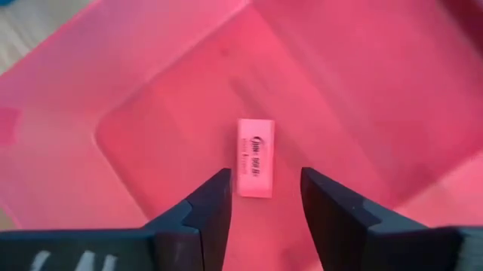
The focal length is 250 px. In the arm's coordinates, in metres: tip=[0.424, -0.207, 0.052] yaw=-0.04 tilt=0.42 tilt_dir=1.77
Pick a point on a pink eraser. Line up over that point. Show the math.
Pink eraser: at (255, 129)
Spot straight below the gripper: (270, 168)
Error right in the image ~ -0.009 m
Error up in the image ~ 0.025 m
Image right, in the arm's axes = (cos(yaw), sin(yaw)) = (cos(-0.04), sin(-0.04)) = (0.999, -0.040)
Image up, in the arm's axes = (-sin(yaw), cos(yaw)) = (0.040, 0.999)
Move = error right * image right + error up * image up = -0.009 * (0.999, -0.040) + 0.025 * (0.040, 0.999) = (-0.008, 0.025) m
Goal = tip + move = (0.424, -0.207) + (-0.008, 0.025) = (0.416, -0.182) m
Length of the move = sqrt((-0.008)**2 + 0.025**2) = 0.026 m
Lined up before moving (within 0.02 m)? 0.026 >= 0.02, so no
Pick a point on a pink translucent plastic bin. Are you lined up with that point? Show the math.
Pink translucent plastic bin: at (126, 97)
Spot straight below the gripper: (270, 168)
Error right in the image ~ -0.099 m
Error up in the image ~ 0.047 m
Image right, in the arm's axes = (cos(yaw), sin(yaw)) = (cos(-0.04), sin(-0.04)) = (0.999, -0.040)
Image up, in the arm's axes = (-sin(yaw), cos(yaw)) = (0.040, 0.999)
Move = error right * image right + error up * image up = -0.099 * (0.999, -0.040) + 0.047 * (0.040, 0.999) = (-0.097, 0.051) m
Goal = tip + move = (0.424, -0.207) + (-0.097, 0.051) = (0.327, -0.156) m
Length of the move = sqrt((-0.097)**2 + 0.051**2) = 0.110 m
Lined up (within 0.02 m)? 0.110 >= 0.02, so no
